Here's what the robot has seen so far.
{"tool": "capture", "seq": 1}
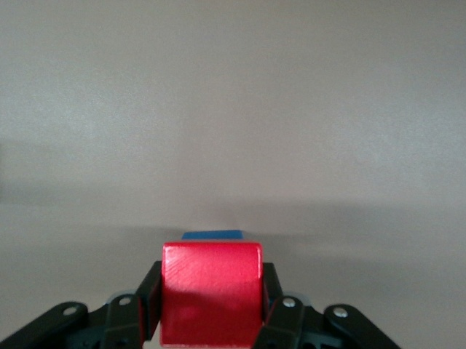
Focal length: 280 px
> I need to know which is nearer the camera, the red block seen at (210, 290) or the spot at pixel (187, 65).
red block seen at (210, 290)
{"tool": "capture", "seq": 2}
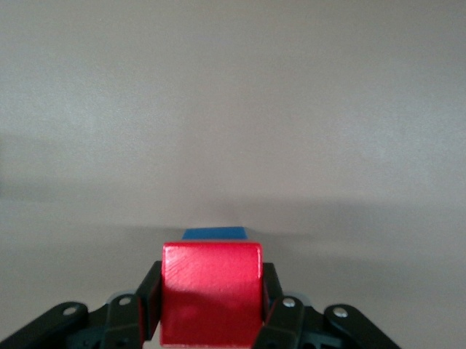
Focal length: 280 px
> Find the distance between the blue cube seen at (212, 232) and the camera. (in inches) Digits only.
9.1
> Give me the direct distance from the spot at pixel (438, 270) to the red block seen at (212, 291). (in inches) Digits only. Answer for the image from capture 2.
8.8
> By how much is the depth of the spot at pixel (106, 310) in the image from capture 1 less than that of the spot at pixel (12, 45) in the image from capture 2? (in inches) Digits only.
4.2
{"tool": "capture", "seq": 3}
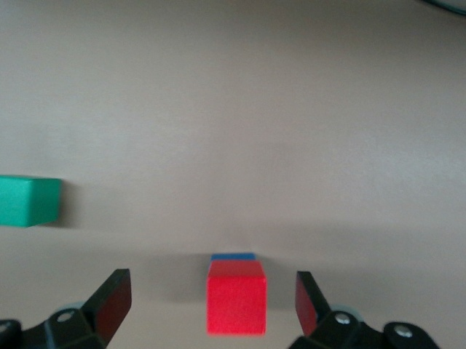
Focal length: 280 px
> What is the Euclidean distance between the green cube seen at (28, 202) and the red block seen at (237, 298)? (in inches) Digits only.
8.8
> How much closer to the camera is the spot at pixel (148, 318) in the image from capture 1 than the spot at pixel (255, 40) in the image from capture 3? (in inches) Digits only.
8.3
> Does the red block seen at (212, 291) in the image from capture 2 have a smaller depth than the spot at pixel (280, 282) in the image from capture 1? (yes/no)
Yes
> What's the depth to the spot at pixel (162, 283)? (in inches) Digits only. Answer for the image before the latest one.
5.5
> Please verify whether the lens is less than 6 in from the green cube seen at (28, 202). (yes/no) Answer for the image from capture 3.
No
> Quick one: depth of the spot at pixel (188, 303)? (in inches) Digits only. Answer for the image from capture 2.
5.5
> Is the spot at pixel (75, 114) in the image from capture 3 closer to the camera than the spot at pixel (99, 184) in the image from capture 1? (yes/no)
No
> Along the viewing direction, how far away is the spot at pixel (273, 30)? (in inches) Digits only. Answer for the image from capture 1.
9.4
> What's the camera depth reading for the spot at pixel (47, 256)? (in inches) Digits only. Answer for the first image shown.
9.3
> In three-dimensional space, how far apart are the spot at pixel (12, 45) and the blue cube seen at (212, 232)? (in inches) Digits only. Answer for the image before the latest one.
8.7
